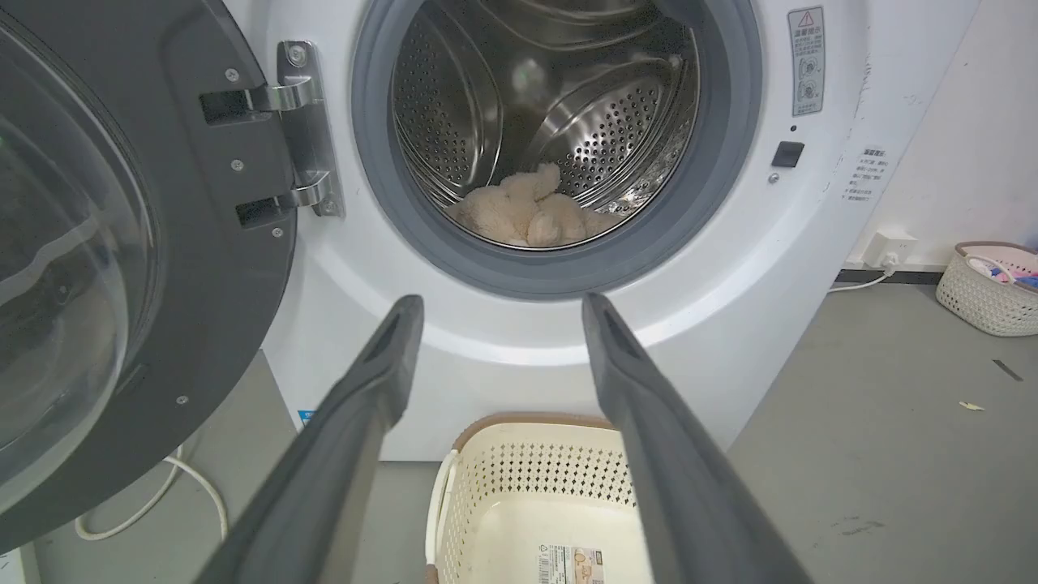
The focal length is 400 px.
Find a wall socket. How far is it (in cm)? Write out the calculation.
Pixel: (892, 242)
Edges: (879, 268), (899, 229)
Size in the image = √((899 − 879)² + (268 − 229)²) = 44 px
Physical size ≈ 10.9 cm
Depth = focal length × physical size ÷ size in the image = 400 × 10.9 ÷ 44 = 99.1 cm
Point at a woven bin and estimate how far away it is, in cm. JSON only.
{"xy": [535, 521], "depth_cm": 52.7}
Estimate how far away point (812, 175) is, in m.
0.349
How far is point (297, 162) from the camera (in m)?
0.334
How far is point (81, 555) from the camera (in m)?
0.464
